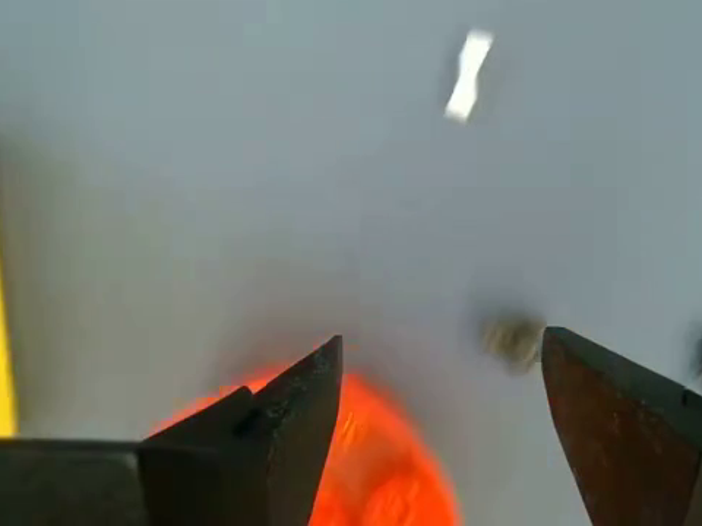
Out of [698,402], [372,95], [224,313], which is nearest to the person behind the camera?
[698,402]

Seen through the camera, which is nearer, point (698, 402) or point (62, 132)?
point (698, 402)

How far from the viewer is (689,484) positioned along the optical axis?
5.6 cm

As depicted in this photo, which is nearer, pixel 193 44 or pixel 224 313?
pixel 193 44

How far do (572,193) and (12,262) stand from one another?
0.221 metres

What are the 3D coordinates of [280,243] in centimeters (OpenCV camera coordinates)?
(-2.7, -0.8, 18.8)

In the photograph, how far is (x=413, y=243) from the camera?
18.5 cm

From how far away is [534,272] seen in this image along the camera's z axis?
18.4 cm

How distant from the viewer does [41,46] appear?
178 mm

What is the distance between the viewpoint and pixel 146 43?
17.6 cm

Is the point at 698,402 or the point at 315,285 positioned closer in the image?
the point at 698,402

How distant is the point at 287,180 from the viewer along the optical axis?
0.182 metres

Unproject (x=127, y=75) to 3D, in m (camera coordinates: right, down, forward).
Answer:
(-0.081, -0.068, 0.178)

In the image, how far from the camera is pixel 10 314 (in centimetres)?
19.9

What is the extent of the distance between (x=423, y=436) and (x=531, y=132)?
0.132m

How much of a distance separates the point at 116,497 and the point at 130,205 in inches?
6.65

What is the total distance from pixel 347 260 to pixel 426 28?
9.0 centimetres

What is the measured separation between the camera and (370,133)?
0.177m

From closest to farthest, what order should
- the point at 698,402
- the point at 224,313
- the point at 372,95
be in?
the point at 698,402, the point at 372,95, the point at 224,313

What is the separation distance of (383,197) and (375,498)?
0.125 metres

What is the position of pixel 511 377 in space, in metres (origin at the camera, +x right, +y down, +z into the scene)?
(0.068, 0.048, 0.194)

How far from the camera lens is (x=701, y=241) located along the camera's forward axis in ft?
0.584

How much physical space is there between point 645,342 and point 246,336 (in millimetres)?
166
